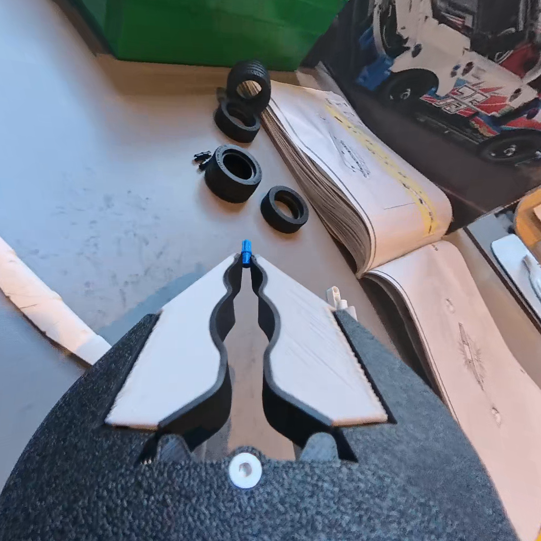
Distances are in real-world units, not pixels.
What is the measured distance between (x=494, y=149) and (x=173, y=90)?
0.36 meters

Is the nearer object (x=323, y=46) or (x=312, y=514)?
(x=312, y=514)

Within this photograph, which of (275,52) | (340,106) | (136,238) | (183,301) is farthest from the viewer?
(340,106)

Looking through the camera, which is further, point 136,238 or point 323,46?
point 323,46

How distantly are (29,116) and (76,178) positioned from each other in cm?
5.3

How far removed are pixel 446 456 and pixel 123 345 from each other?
8.2cm

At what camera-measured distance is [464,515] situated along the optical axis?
0.164 ft

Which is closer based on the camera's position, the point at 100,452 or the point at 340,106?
the point at 100,452

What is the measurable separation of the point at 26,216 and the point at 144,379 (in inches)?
5.72

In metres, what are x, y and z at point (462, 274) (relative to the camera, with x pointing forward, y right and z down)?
(0.366, 0.227, 0.007)

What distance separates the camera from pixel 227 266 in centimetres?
12.1

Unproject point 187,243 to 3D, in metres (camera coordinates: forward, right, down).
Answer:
(0.199, -0.060, -0.018)

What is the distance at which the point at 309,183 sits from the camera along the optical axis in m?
0.29

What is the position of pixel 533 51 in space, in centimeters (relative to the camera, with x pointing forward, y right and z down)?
(33.3, 26.5, -22.2)

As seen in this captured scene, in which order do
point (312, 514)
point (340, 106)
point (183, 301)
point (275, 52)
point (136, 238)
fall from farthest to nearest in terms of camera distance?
1. point (340, 106)
2. point (275, 52)
3. point (136, 238)
4. point (183, 301)
5. point (312, 514)

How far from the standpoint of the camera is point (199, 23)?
0.26 m

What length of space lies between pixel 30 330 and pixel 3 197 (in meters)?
0.08

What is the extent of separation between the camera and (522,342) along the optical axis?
394mm

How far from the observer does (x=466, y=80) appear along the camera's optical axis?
0.38m

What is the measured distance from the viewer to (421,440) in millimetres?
61

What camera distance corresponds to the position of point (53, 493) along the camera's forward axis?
4.6cm

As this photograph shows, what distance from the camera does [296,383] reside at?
72 mm

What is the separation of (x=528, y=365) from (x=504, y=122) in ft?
0.94
